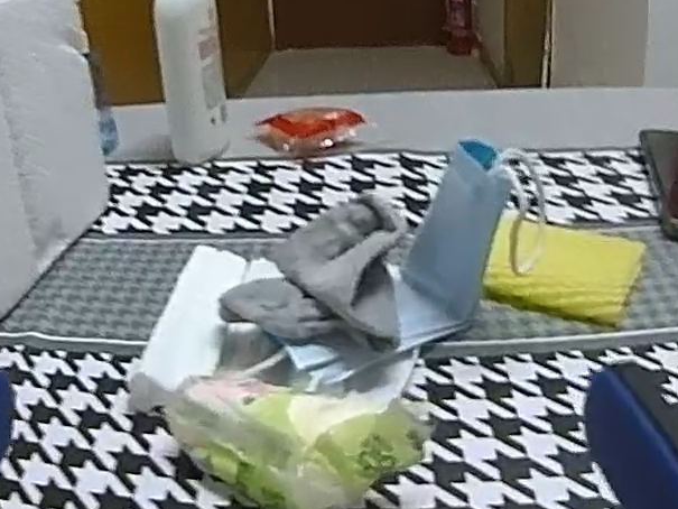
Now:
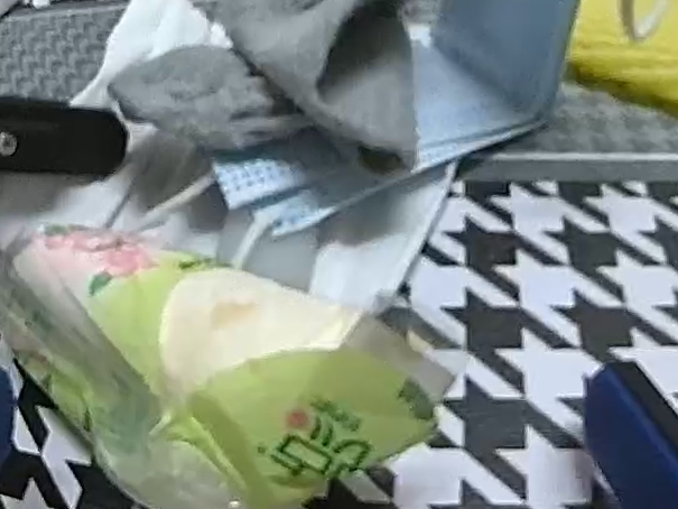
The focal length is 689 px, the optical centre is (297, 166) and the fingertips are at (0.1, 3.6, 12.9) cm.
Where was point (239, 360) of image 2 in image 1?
[338, 421]
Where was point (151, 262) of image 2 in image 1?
[272, 391]
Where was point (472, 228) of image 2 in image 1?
[429, 382]
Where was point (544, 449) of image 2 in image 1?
[475, 482]
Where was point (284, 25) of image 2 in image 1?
[322, 268]
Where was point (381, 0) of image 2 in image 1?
[379, 256]
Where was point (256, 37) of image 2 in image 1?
[308, 275]
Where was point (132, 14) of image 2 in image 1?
[201, 251]
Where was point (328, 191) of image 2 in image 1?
[350, 362]
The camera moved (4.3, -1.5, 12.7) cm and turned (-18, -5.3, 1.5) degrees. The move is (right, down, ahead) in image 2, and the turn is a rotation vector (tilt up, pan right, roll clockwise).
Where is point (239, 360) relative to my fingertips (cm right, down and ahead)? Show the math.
Match in image 1: (338, 421)
Lens distortion: too large to triangulate
Estimated depth ≈ 9.7 cm
Right of the camera = (x - centre x) * depth / focal length = (239 - 297) * 9.7 / 689 = -0.8 cm
Down from the camera = (y - centre y) * depth / focal length = (360 - 166) * 9.7 / 689 = 2.7 cm
Offset = (right, down, depth) - fingertips = (-0.8, 2.7, 9.7) - (0.1, 3.6, 12.9) = (-0.9, -0.9, -3.2) cm
Between the fingers? maybe
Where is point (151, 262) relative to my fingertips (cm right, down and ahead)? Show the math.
Match in image 1: (272, 391)
Lens distortion: small
Corrected for the turn = (272, 391) rotated by (18, 5.3, -1.5) degrees = (339, 167)
Disparity in x = 339 - 151 = 188 px
Pixels from centre = 339 - 297 = 42 px
Depth = (focal length * move right - pixels from centre * move ahead) / disparity = (689 * 4.3 - 42 * 12.7) / 188 = (2962.7 - 533.4) / 188 = 2429.3 / 188 = 12.9 cm
Right of the camera = (x - centre x) * depth / focal length = (151 - 297) * 12.9 / 689 = -2.7 cm
Down from the camera = (y - centre y) * depth / focal length = (262 - 166) * 12.9 / 689 = 1.8 cm
Offset = (right, down, depth) - fingertips = (-2.7, 1.8, 12.9) - (0.1, 3.6, 12.9) = (-2.8, -1.8, 0.0) cm
Between the fingers? maybe
